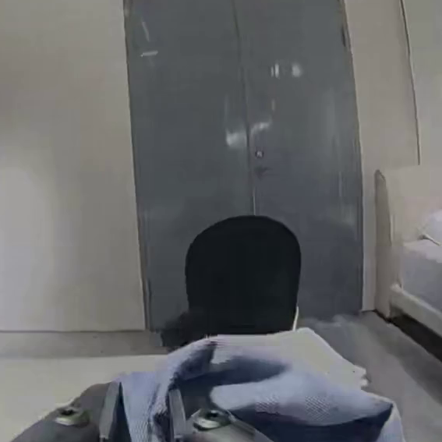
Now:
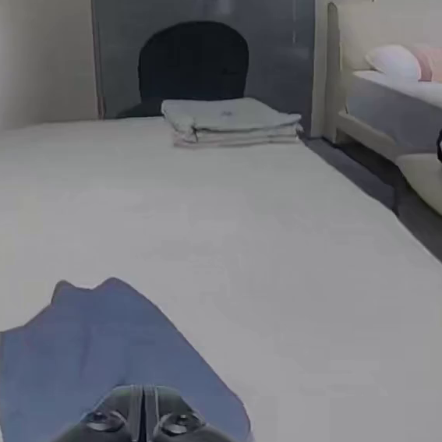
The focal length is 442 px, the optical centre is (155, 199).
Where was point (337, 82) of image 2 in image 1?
[389, 254]
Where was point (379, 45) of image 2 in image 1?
[429, 212]
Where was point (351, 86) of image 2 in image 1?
[403, 260]
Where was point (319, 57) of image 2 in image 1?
[367, 227]
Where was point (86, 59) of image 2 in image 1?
[129, 241]
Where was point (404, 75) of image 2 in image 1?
out of view
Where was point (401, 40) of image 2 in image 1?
out of view
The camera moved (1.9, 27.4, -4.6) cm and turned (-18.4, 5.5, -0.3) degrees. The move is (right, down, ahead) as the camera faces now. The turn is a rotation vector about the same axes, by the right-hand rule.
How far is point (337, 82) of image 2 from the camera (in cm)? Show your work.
In image 1: (389, 254)
Lens distortion: too large to triangulate
Estimated depth ≈ 266.1 cm
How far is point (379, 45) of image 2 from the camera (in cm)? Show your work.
In image 1: (429, 212)
Lens distortion: too large to triangulate
Estimated depth ≈ 250.3 cm
